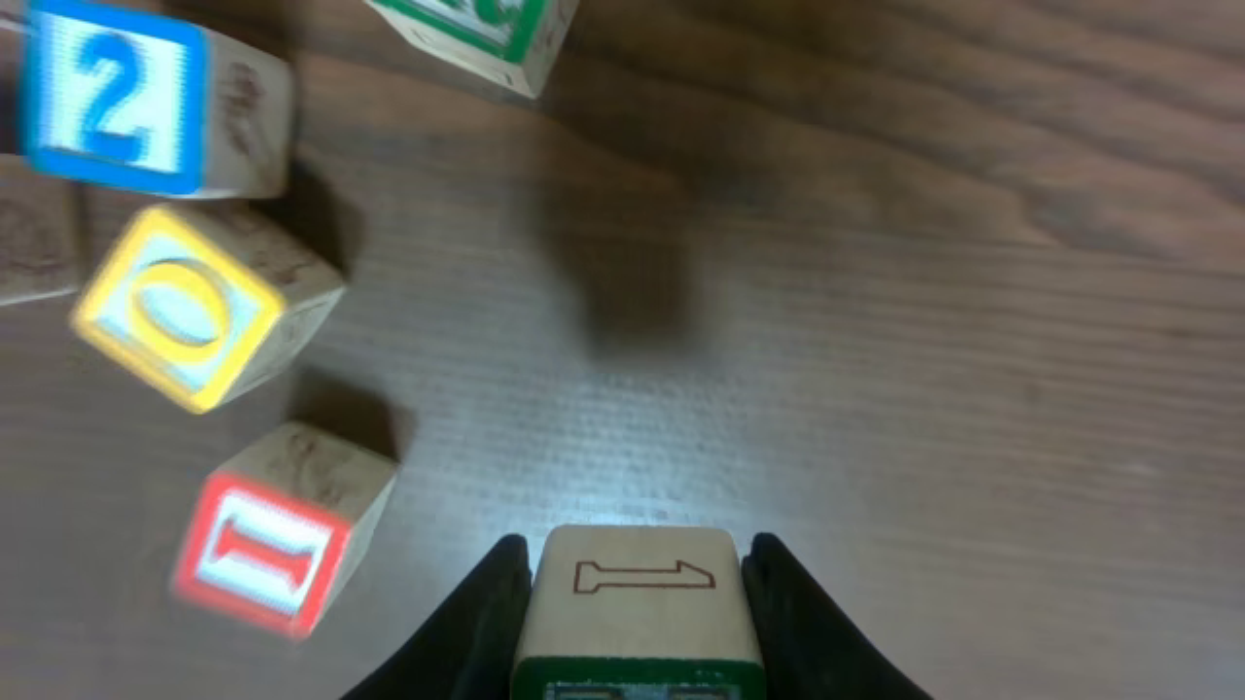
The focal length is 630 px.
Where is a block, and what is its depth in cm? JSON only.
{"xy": [209, 298], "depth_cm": 11.7}
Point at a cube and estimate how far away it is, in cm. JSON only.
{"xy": [296, 496], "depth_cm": 12.9}
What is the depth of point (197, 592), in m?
0.132
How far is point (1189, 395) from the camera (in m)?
0.159
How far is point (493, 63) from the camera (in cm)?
11.5
